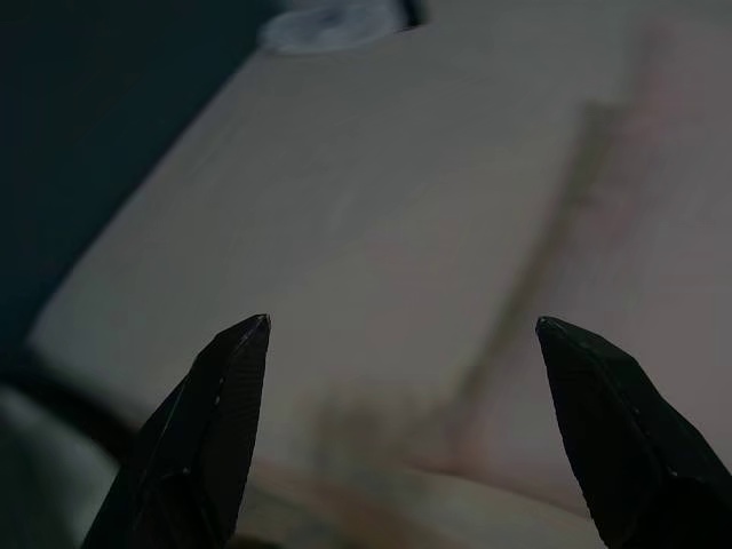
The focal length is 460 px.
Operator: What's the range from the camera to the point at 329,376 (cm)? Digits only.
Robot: 44.4
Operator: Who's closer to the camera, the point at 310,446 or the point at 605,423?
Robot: point at 605,423
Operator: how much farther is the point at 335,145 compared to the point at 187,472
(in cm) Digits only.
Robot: 67.7
